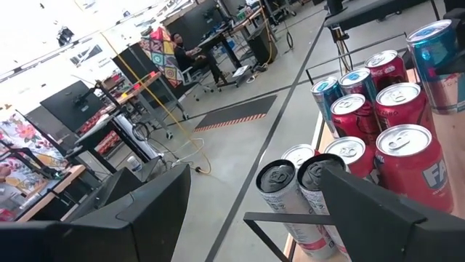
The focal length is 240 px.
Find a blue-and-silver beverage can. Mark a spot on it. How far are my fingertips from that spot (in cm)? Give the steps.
Where the fingertips would meet: pixel (256, 174), depth: about 11.0 cm
Blue-and-silver beverage can: pixel (433, 44), depth: about 32.2 cm
Forward = object depth - fingertip depth = 32.2 - 11.0 = 21.2 cm
Right of the fingertips: about 26.5 cm
Down from the fingertips: about -14.1 cm
Distance = sqrt(forward^2 + right^2 + down^2) = sqrt(21.2^2 + 26.5^2 + (-14.1)^2) = 36.7 cm
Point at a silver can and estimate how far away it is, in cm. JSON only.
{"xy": [277, 177], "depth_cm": 29.3}
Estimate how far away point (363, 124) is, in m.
0.367
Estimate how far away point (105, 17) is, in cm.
499.6
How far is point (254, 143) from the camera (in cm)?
252.8
